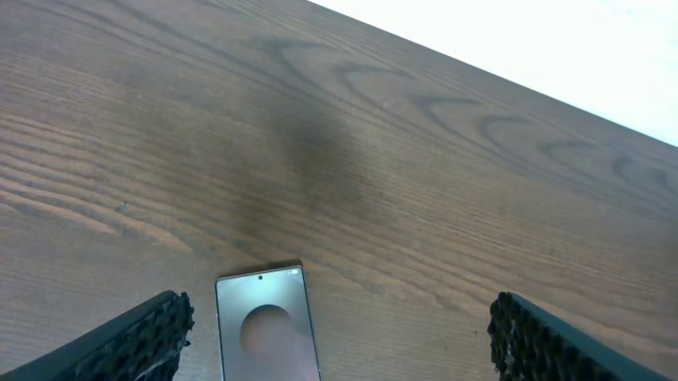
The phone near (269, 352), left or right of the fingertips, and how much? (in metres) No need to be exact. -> Maybe 0.06 metres left.
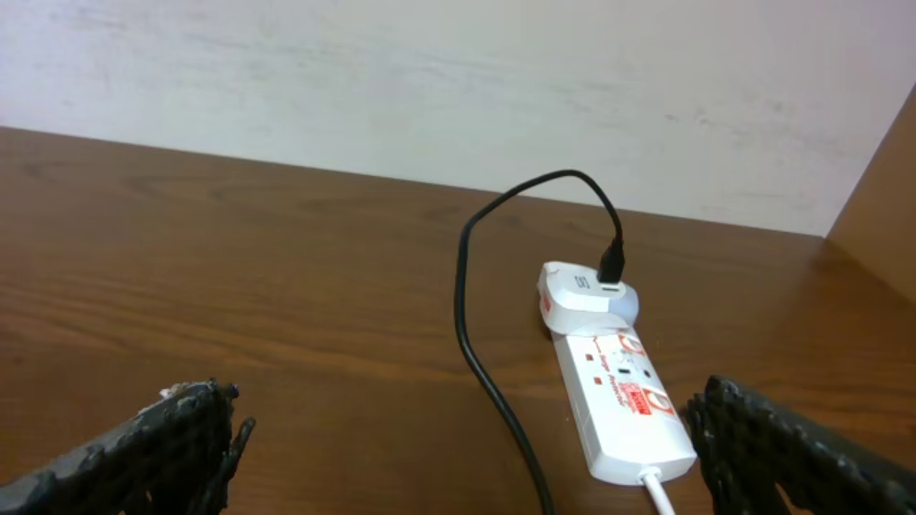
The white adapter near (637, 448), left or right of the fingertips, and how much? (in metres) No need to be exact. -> Maybe 0.10 metres right.
